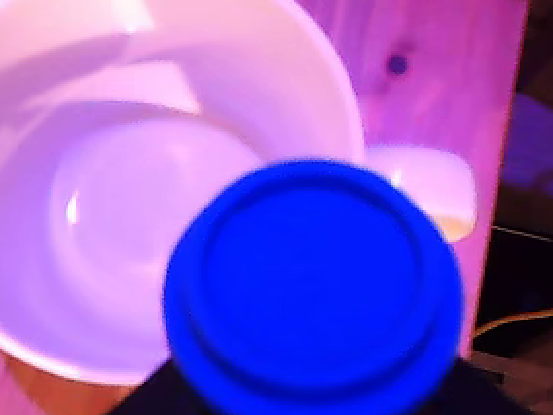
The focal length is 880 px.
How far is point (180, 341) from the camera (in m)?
0.08
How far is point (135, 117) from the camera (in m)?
0.24
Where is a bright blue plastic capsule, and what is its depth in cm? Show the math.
Position in the image: (312, 297)
Opposite edges: (206, 206), (412, 411)
Apparent span = √((412 − 206)² + (411 − 206)²) = 291 px
Real span ≈ 2.7 cm
Depth = focal length × real span ÷ apparent span = 880 × 2.7 ÷ 291 = 8.2 cm
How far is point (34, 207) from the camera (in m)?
0.22
